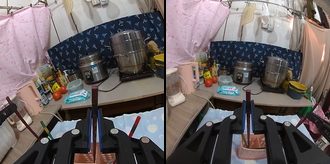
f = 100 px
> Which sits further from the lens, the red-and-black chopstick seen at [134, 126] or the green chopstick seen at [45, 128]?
the green chopstick
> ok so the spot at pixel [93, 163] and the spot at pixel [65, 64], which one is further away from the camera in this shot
the spot at pixel [65, 64]
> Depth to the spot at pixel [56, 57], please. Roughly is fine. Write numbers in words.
one hundred twenty-seven centimetres
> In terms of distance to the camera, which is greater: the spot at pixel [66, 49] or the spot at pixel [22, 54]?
the spot at pixel [66, 49]
